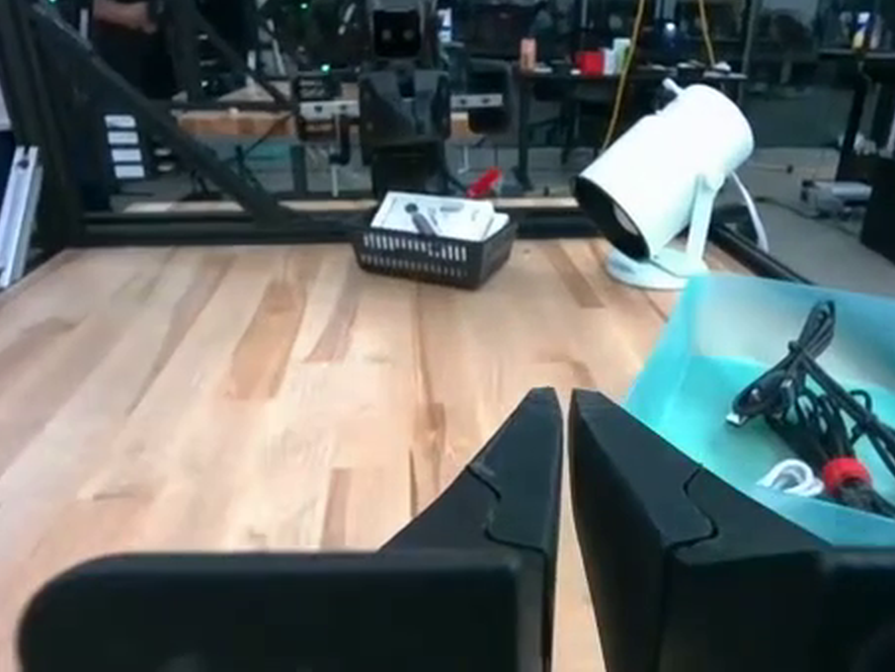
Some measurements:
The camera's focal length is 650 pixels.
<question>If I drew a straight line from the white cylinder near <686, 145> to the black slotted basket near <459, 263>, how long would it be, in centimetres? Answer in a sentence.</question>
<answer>The 3D distance between the white cylinder near <686, 145> and the black slotted basket near <459, 263> comes to 23.3 centimetres.</answer>
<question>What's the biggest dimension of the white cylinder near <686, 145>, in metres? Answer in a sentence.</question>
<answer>Measured along its longest side, the white cylinder near <686, 145> is about 0.167 metres.</answer>
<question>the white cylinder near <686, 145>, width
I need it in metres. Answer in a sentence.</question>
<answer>The true width of the white cylinder near <686, 145> is 0.087 metres.</answer>
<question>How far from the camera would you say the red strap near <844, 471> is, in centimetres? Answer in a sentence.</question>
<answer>Relative to the camera, the red strap near <844, 471> sits at a depth of 34.8 centimetres.</answer>
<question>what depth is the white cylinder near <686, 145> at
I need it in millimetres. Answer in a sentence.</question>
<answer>Along the camera's viewing axis, the white cylinder near <686, 145> is 585 millimetres out.</answer>
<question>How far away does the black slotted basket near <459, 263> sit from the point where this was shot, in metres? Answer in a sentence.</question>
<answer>The estimated depth of the black slotted basket near <459, 263> from the camera is 0.589 metres.</answer>
